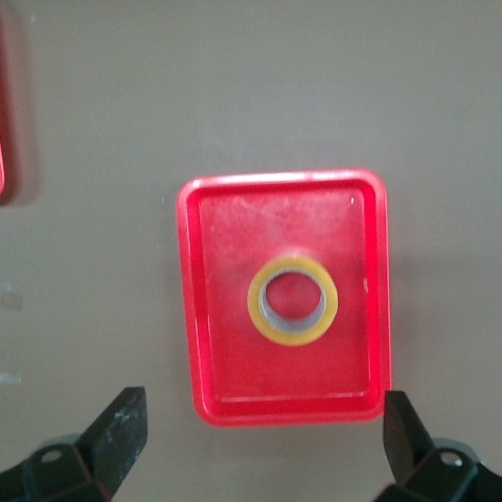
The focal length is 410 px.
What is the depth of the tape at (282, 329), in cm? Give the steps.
Physical span ≈ 11.2 cm
Opposite edges: (292, 255), (292, 345)
Span in the image = 345 − 255 = 90 px
Depth = focal length × physical span / span in the image = 410 × 11.2 / 90 = 51.0 cm
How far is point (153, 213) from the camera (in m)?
0.539
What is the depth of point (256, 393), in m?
0.566
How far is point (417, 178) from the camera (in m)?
0.526
